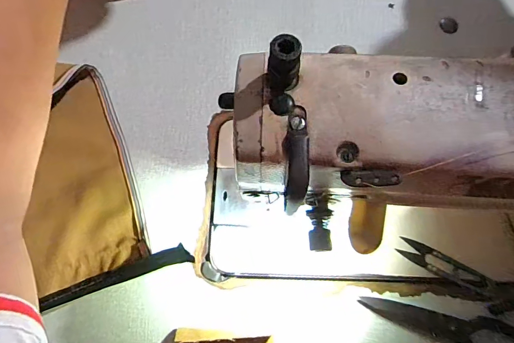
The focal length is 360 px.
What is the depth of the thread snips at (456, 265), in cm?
37.5
